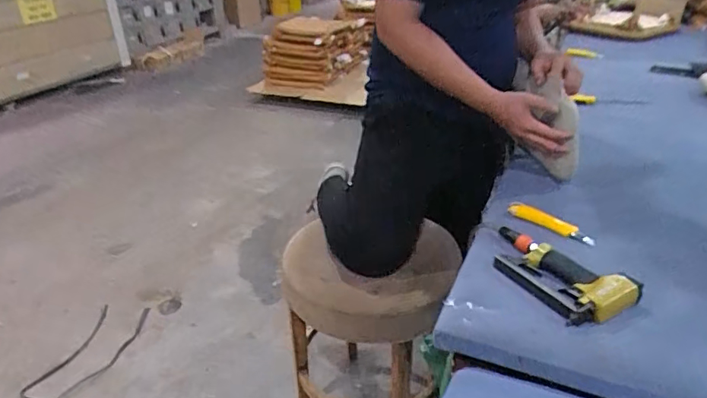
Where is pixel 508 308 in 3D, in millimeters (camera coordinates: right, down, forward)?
(243, 173, 805)

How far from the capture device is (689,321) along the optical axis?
74.8cm

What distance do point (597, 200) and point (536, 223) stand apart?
0.18 meters

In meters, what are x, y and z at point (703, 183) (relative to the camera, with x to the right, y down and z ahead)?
(0.760, -0.034, 1.111)

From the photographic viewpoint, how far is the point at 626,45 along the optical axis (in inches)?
80.62

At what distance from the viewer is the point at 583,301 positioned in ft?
2.54

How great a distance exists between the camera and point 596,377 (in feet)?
2.31

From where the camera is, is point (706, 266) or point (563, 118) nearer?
point (706, 266)

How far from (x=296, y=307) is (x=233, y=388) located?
701mm

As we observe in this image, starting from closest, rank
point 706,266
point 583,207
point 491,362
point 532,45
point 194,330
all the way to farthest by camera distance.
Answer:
point 491,362, point 706,266, point 583,207, point 532,45, point 194,330

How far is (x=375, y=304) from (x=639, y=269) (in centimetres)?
52.5

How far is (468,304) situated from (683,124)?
3.262 feet

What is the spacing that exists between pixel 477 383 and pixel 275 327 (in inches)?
49.88

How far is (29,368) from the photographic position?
2.01 meters

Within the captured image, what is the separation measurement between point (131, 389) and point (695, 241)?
1.75m

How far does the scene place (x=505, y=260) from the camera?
876mm

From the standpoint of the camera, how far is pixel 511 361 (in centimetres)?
75.3

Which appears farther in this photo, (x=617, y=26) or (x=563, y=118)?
(x=617, y=26)

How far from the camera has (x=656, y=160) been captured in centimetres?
122.9

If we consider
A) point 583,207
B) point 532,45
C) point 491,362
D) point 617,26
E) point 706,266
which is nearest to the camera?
point 491,362

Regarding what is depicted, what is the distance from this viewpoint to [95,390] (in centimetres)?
182.9

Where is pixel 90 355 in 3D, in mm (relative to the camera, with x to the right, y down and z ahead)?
(-1019, 606, 1986)
